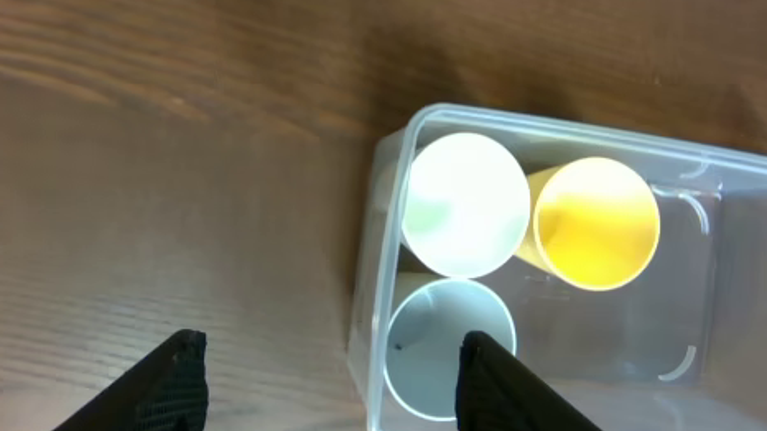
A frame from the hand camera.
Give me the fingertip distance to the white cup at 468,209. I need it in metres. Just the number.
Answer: 0.219
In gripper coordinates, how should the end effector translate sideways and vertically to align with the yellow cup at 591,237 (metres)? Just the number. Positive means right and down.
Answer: 0.169, 0.114
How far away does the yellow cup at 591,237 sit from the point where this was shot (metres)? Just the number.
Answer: 0.335
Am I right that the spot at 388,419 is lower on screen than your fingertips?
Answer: yes
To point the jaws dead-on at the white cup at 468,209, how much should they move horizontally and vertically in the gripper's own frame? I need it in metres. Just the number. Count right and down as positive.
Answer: 0.081, 0.079
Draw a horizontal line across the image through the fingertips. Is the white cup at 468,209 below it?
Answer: no
